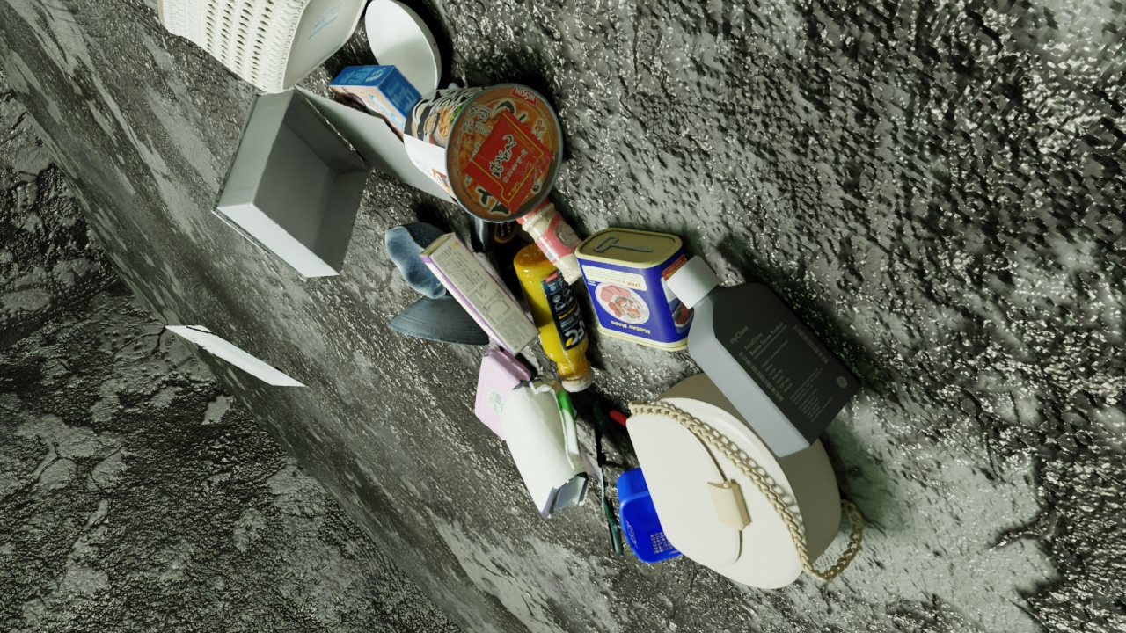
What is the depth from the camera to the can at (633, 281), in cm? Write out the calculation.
Opposite edges: (633, 229), (633, 342)
Physical size parallel to the image plane ≈ 10.6 cm
Size in pixels = 342 - 229 = 113 px
Focal length ≈ 810 px
Distance = focal length · physical size / size in pixels = 810 · 10.6 / 113 = 76.0 cm
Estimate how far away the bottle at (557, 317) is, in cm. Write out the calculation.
Opposite edges: (530, 244), (582, 391)
Physical size parallel to the image plane ≈ 17.5 cm
Size in pixels = √((582 - 530)² + (391 - 244)²) = 156 px
Distance = focal length · physical size / size in pixels = 810 · 17.5 / 156 = 90.9 cm
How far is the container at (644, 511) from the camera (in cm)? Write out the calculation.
Opposite edges: (619, 475), (660, 561)
Physical size parallel to the image plane ≈ 11.4 cm
Size in pixels = √((660 - 619)² + (561 - 475)²) = 95 px
Distance = focal length · physical size / size in pixels = 810 · 11.4 / 95 = 97.2 cm
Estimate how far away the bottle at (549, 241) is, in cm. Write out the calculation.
Opposite edges: (529, 211), (580, 277)
Physical size parallel to the image plane ≈ 8.4 cm
Size in pixels = √((580 - 529)² + (277 - 211)²) = 83 px
Distance = focal length · physical size / size in pixels = 810 · 8.4 / 83 = 82.0 cm
